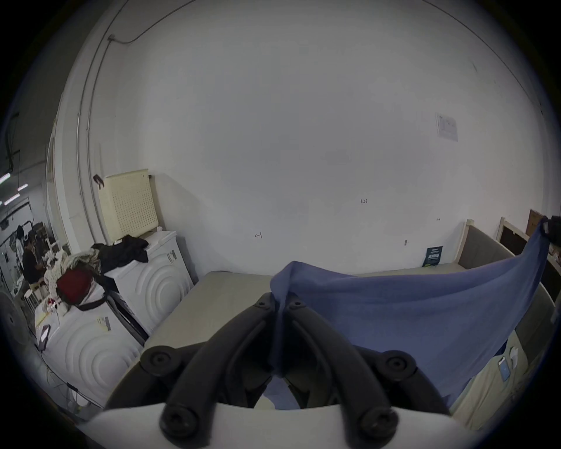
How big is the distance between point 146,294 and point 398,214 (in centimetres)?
155.1

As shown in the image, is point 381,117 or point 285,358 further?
point 381,117

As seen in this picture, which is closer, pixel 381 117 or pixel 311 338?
pixel 311 338

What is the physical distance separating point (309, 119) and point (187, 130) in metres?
0.769

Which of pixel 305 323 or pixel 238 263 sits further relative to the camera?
pixel 238 263

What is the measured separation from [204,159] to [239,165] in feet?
0.827

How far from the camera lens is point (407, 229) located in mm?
862

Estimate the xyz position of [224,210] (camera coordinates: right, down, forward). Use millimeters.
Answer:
(-360, -96, 1010)

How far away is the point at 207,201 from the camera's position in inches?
39.75

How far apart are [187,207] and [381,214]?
4.179 feet

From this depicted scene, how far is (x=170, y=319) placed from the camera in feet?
2.221

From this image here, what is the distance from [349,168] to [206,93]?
979 mm

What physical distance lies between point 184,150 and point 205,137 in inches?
7.35

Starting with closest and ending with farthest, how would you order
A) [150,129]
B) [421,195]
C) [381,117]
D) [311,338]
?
[311,338]
[381,117]
[421,195]
[150,129]

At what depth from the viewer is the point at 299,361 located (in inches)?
2.86

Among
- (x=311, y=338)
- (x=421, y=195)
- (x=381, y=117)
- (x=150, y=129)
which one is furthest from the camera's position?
(x=150, y=129)

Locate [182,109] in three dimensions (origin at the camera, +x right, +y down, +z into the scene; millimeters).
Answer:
(-659, -777, 800)

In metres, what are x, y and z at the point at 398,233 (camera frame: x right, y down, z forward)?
(0.746, 0.050, 0.879)

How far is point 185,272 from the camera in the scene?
108.0 centimetres

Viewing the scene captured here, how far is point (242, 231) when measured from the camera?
104.2cm

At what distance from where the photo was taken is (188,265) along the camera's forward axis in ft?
4.099

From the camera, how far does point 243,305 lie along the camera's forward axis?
80.3 cm

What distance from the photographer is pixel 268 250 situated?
3.472 ft
